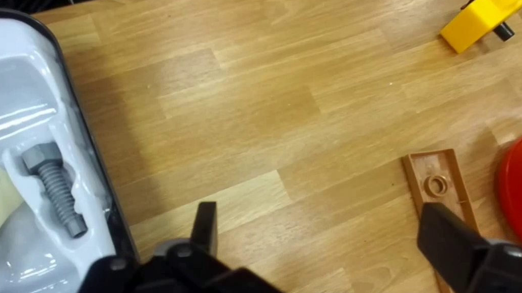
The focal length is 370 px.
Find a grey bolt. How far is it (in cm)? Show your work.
Position in the image: (41, 157)
Edges: (37, 144), (67, 230)
Span in the image = sqrt((67 - 37)**2 + (230 - 144)**2) = 91 px
True span ~ 4.9 cm
Depth = focal length * true span / span in the image = 370 * 4.9 / 91 = 19.9 cm
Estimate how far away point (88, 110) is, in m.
0.264
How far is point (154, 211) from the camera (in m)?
0.253
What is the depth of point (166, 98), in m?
0.276
